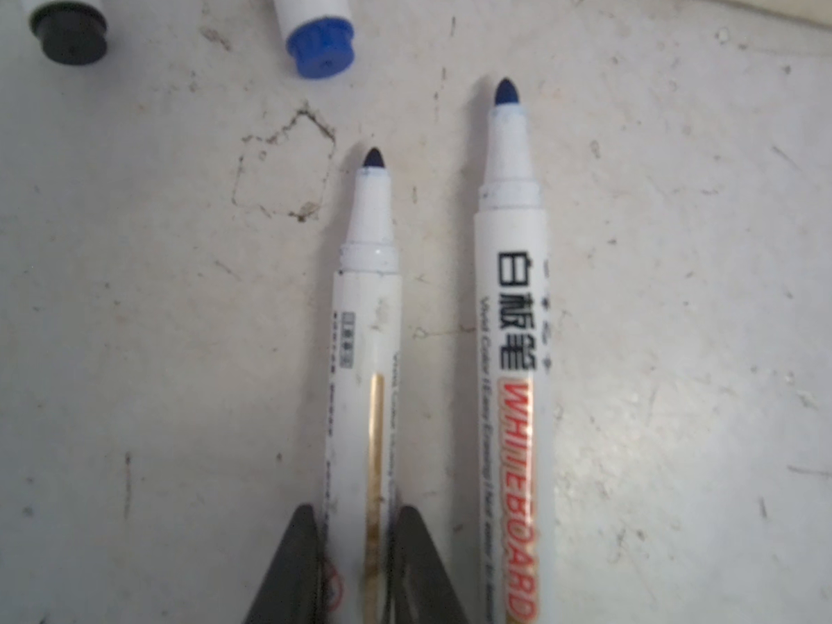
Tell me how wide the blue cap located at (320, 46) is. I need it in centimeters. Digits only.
1.2
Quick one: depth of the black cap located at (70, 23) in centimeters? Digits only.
9.1
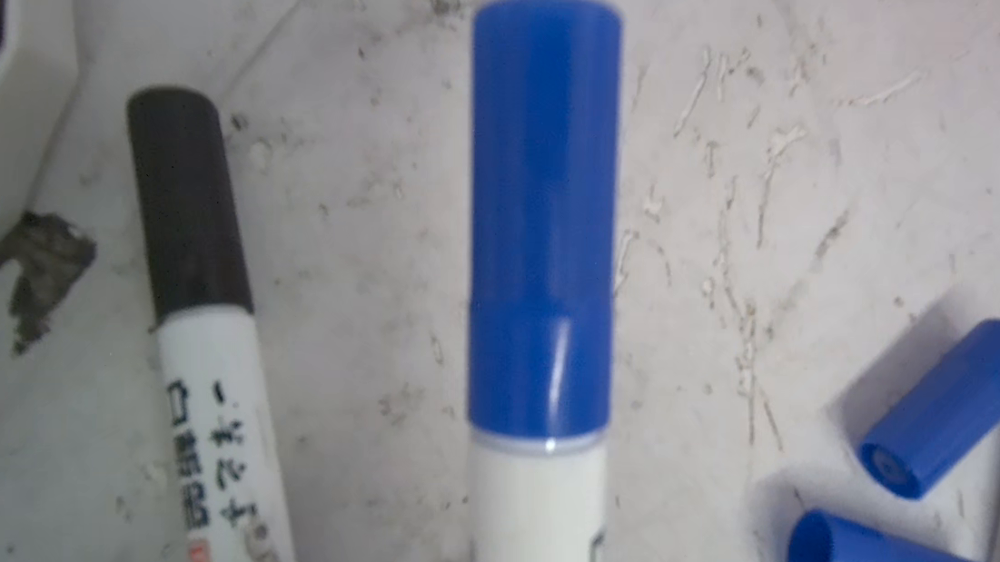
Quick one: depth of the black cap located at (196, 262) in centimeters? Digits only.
9.3
